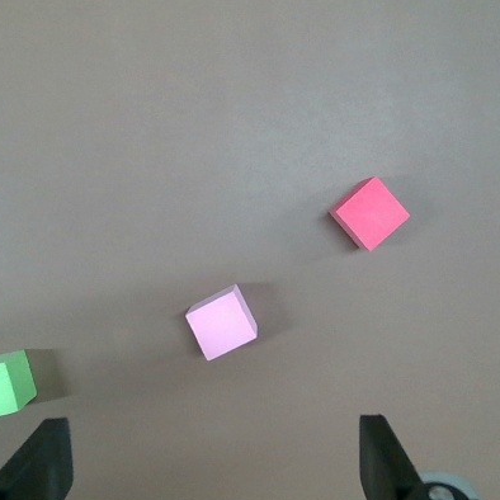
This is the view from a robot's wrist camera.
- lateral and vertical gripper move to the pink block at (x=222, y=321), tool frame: left by 1.6 centimeters / down by 7.3 centimeters
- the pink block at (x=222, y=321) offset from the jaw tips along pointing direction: 38.6 centimeters
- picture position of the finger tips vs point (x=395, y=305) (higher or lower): lower
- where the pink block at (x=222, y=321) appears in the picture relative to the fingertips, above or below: above
